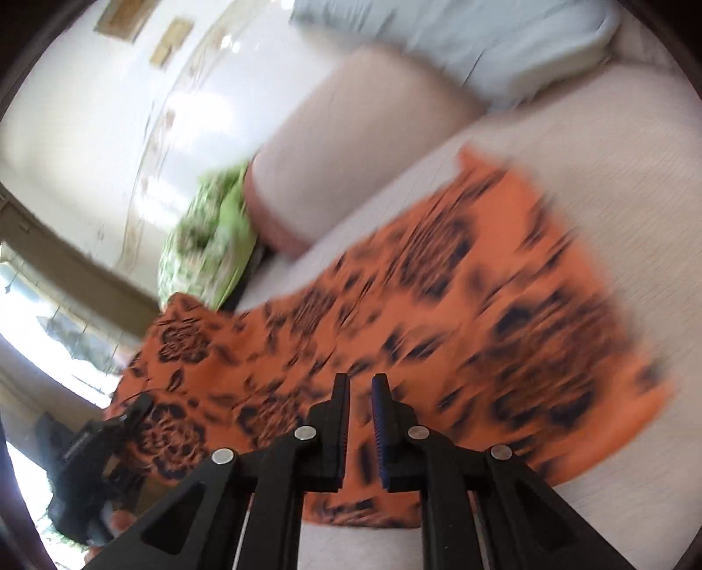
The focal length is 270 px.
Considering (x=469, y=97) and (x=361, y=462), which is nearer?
(x=361, y=462)

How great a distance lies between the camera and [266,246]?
589 millimetres

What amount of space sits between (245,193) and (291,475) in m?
0.571

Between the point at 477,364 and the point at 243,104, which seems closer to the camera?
the point at 477,364

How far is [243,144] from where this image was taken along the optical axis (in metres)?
0.626

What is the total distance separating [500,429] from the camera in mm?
109

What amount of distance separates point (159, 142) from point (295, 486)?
983 mm

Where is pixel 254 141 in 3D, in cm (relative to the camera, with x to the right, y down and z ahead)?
(-28.1, -46.6, 62.3)

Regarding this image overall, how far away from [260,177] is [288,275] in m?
0.200

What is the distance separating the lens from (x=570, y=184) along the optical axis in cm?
13.9

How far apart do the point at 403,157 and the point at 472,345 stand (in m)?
0.350

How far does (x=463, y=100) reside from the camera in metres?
0.292

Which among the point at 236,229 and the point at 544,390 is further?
the point at 236,229

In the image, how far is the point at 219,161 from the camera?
660mm

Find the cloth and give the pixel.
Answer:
(483,307)

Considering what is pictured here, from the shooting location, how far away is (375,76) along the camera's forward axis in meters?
0.303

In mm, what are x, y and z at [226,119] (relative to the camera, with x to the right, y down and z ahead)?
(-358, -526, 562)

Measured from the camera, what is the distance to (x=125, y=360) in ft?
2.737
